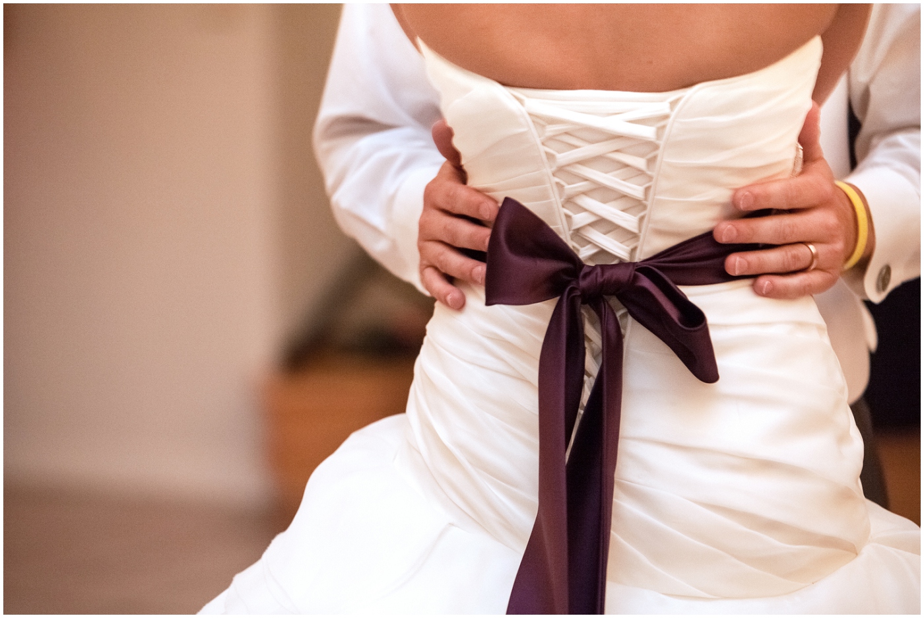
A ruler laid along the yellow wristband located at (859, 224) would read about 7.1 cm.
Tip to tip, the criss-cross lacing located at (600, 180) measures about 22.7 cm.
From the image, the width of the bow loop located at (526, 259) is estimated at 8.0 cm.
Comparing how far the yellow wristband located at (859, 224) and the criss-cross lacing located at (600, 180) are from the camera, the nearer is the criss-cross lacing.
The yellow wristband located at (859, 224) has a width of 1.1 cm.
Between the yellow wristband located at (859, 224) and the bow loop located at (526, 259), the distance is 37.0 cm.
